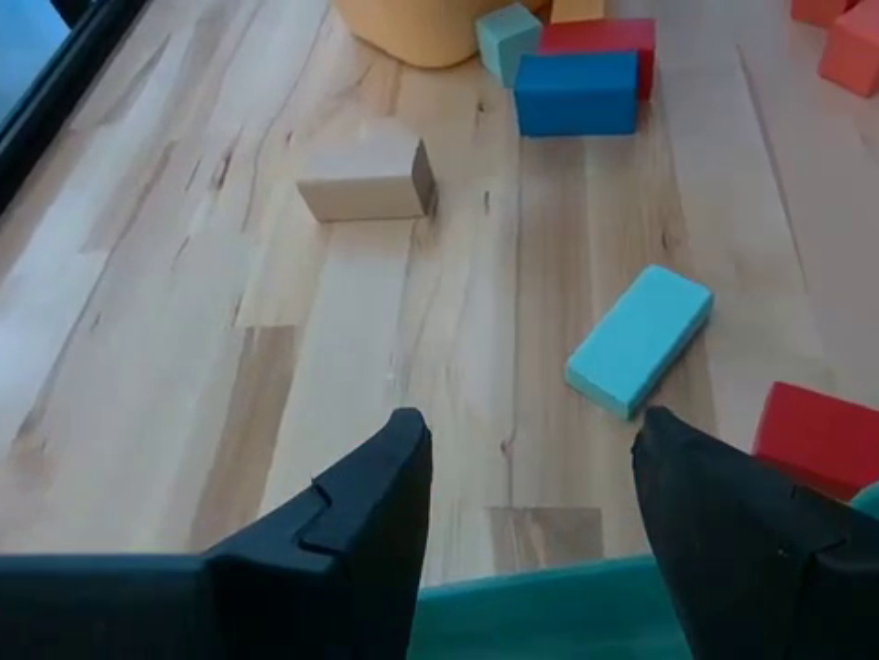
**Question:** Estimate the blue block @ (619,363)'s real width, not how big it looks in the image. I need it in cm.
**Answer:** Somewhere near 3.0 cm.

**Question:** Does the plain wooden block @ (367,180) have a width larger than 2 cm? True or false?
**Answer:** true

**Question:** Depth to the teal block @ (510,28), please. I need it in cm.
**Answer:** It's roughly 32.5 cm from the lens.

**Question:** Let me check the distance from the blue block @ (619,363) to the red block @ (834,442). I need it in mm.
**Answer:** I'd say 74 mm.

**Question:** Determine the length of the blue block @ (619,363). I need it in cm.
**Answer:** About 6.2 cm, I think.

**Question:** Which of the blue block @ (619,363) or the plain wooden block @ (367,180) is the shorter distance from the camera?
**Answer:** The nearer one is the blue block.

